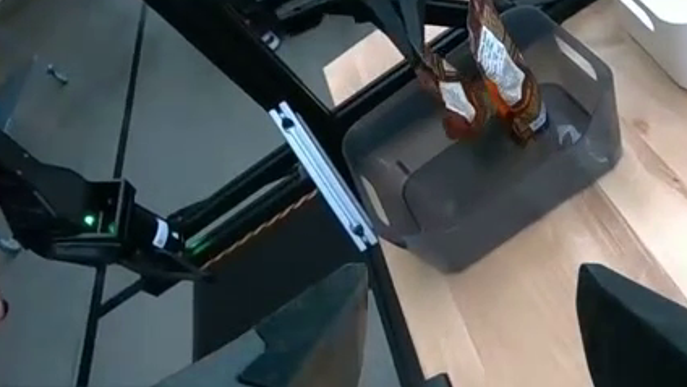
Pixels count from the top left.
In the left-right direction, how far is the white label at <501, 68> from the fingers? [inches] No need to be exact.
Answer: Right by 2 inches.
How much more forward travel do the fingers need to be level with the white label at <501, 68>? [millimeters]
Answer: 305 millimeters.
